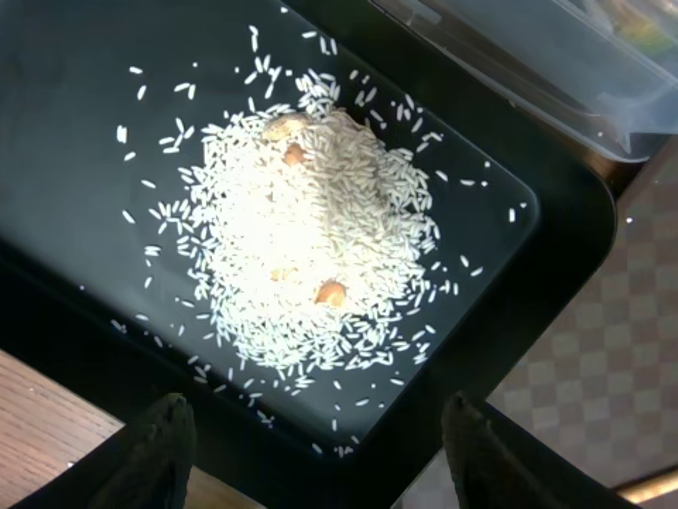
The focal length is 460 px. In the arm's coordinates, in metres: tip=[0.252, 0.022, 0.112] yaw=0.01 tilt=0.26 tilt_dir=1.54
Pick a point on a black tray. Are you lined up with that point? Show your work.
Black tray: at (262, 460)
Going straight down, the gripper lands at: (309, 280)
Offset right in the picture ≈ -0.022 m
Offset up in the picture ≈ -0.088 m
Picture right, in the arm's axes = (cos(yaw), sin(yaw)) = (cos(0.01), sin(0.01)) = (1.000, 0.010)
Picture up, in the arm's axes = (-sin(yaw), cos(yaw)) = (-0.010, 1.000)
Move = offset right * picture right + offset up * picture up = -0.022 * (1.000, 0.010) + (-0.088) * (-0.010, 1.000) = (-0.021, -0.088) m
New position = tip + move = (0.252, 0.022) + (-0.021, -0.088) = (0.231, -0.066) m
Length of the move = sqrt((-0.021)^2 + (-0.088)^2) = 0.090 m
Lined up (within 0.02 m)? 0.090 >= 0.02, so no
